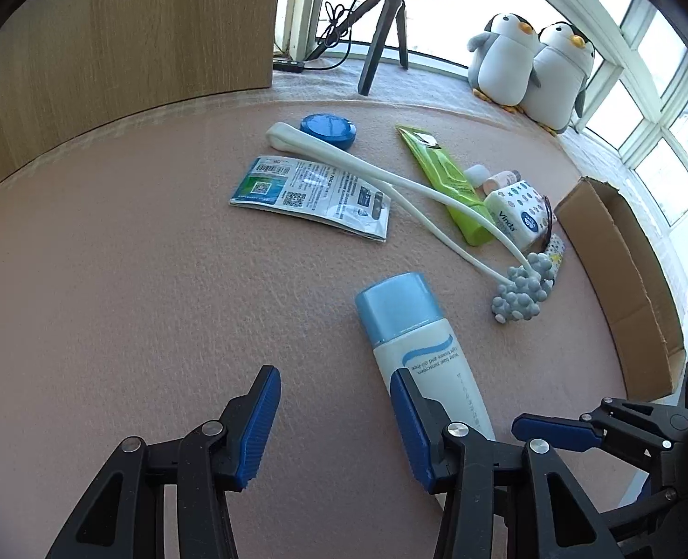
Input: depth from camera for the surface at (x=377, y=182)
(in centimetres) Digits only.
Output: 20.0
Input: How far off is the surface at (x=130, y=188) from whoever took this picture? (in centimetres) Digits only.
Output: 17.7
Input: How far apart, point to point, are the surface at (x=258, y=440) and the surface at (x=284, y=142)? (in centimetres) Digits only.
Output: 20.7
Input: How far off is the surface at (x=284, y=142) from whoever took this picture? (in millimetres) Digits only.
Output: 207
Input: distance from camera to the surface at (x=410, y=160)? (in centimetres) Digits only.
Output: 24.5
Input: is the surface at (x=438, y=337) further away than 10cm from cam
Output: Yes
